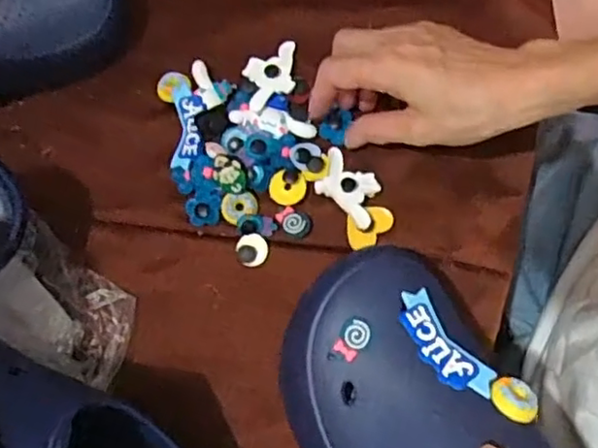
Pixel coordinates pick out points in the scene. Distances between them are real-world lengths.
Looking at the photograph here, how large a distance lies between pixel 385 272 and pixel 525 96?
12.3 centimetres

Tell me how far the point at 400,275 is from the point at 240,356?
0.12 meters

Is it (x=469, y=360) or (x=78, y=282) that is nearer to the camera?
(x=469, y=360)

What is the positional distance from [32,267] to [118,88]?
0.465ft

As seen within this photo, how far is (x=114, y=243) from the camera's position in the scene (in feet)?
1.45

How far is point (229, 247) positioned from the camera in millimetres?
430

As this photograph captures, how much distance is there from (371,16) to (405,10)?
25mm

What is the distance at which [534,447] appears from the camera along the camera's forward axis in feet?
0.99

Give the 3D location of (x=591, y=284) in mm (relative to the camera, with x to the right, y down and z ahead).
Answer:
(207, 43, 450)

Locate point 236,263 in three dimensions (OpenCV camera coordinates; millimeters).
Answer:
(-42, 26, 425)

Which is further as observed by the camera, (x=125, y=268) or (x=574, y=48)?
(x=125, y=268)

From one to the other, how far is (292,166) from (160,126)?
103mm

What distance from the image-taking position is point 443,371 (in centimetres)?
32.1

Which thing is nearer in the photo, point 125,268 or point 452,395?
point 452,395

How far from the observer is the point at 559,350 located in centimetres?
43.9

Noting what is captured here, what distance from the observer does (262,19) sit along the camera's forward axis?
0.47 metres

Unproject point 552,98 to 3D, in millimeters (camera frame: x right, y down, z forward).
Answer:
(140, -69, 351)

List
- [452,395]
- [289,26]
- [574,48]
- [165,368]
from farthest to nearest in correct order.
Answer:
[289,26]
[165,368]
[574,48]
[452,395]

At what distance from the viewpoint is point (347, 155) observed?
17.08 inches

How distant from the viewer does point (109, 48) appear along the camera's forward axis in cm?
45.7

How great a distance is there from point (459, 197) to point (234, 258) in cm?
15.6

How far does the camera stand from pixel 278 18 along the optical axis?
47.1 cm

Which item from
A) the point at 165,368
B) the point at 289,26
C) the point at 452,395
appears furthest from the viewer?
the point at 289,26
